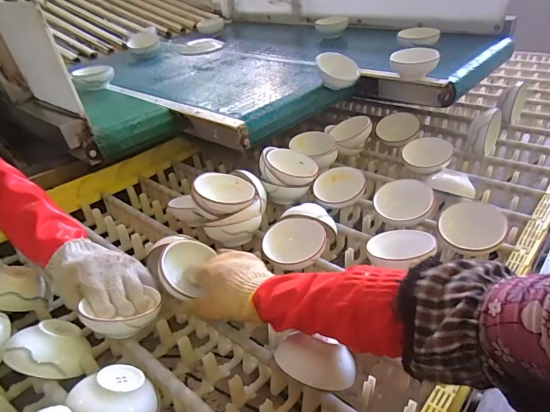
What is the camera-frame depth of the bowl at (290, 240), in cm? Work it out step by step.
Edge pixels: (261, 244), (327, 244)
True size parallel to the image plane: about 11.2 cm
Apparent size = 327 - 261 = 66 px
Focal length: about 380 px
Distance = focal length * true size / apparent size = 380 * 11.2 / 66 = 64.5 cm
